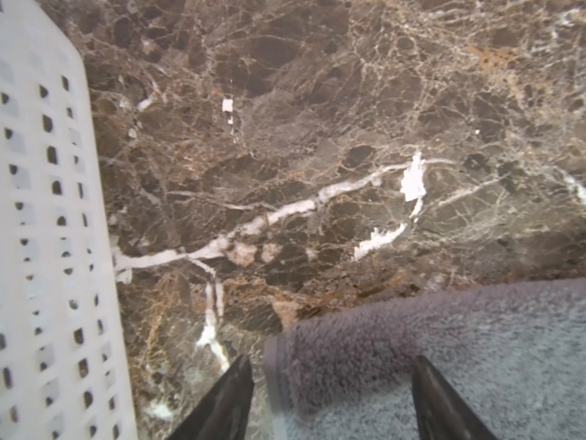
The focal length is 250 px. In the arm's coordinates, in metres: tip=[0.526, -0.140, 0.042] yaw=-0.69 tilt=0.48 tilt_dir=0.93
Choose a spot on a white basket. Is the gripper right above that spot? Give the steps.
White basket: at (37, 234)
Where the gripper would land: (329, 337)
Gap right in the picture ≈ -0.109 m
Gap up in the picture ≈ 0.047 m
Picture right, in the arm's axes = (cos(yaw), sin(yaw)) = (cos(-0.69), sin(-0.69)) = (0.771, -0.637)
Picture up, in the arm's axes = (-sin(yaw), cos(yaw)) = (0.637, 0.771)
Move = gap right · picture right + gap up · picture up = -0.109 · (0.771, -0.637) + 0.047 · (0.637, 0.771) = (-0.054, 0.106) m
Goal = tip + move = (0.526, -0.140) + (-0.054, 0.106) = (0.472, -0.034) m
Distance to move = √((-0.054)² + 0.106²) = 0.119 m
Lined up (within 0.02 m)? 0.119 ≥ 0.02, so no
